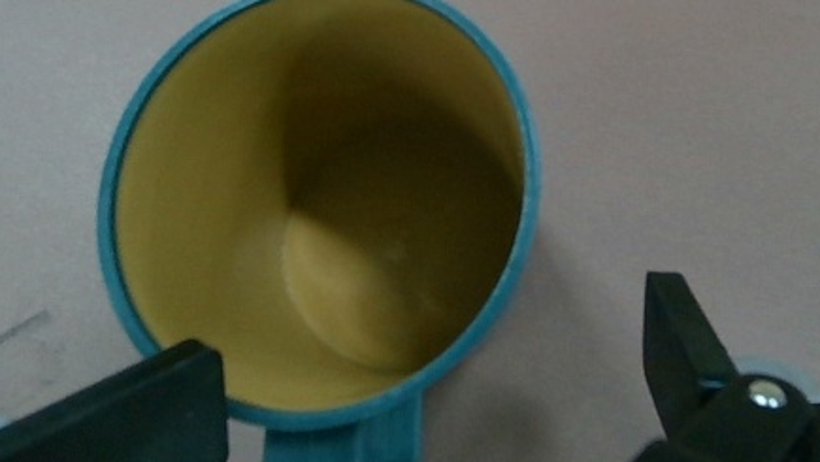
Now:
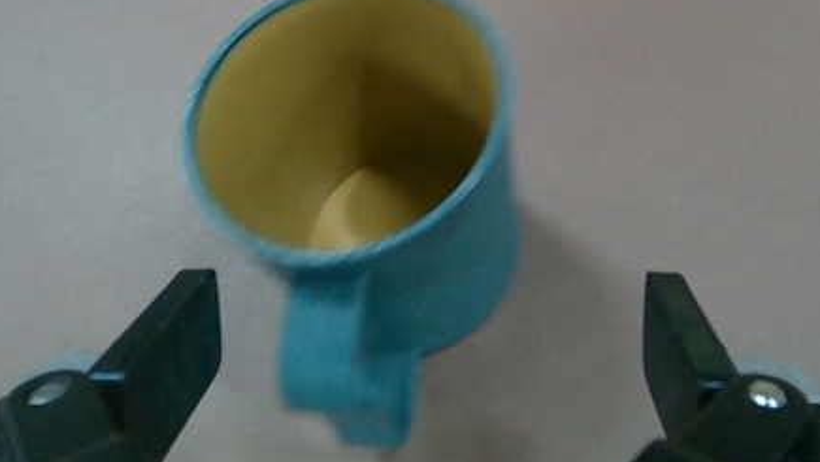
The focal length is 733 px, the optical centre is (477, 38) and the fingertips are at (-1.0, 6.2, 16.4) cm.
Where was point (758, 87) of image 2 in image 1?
[776, 63]
